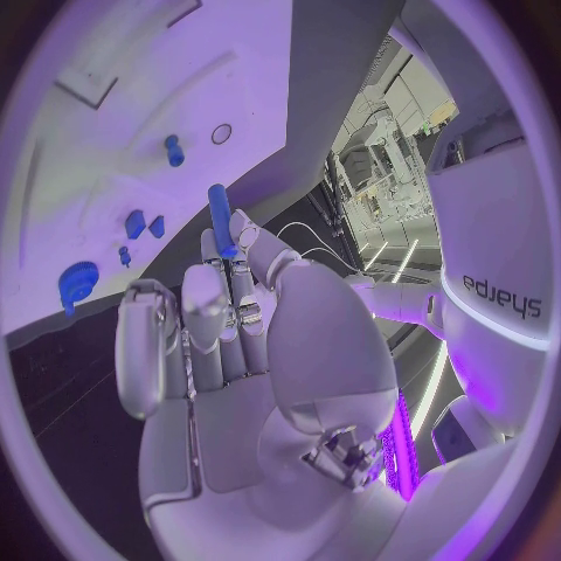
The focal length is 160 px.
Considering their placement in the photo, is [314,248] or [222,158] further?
[314,248]

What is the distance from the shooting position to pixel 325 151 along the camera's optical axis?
0.341 m

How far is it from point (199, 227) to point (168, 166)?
6.94 inches

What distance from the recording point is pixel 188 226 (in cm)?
25.5

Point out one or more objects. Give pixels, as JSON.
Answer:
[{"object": "slim blue peg", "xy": [220, 217]}]

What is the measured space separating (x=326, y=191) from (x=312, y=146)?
50.6 centimetres

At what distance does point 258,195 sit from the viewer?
363mm

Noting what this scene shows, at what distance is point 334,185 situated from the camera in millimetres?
599

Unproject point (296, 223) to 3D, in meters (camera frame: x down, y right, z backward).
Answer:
(-0.199, 0.095, -0.687)

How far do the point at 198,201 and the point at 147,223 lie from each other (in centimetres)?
8.1

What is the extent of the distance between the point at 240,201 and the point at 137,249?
219 millimetres

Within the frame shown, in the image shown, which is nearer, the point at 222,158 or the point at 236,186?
the point at 222,158

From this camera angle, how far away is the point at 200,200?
0.216 m

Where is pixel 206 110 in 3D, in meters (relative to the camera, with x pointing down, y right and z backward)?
(-0.116, -0.059, -0.097)

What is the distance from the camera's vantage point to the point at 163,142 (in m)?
0.093

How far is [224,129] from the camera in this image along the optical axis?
12.9 cm

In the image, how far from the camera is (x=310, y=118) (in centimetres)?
19.2

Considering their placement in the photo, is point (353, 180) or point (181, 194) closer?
point (181, 194)
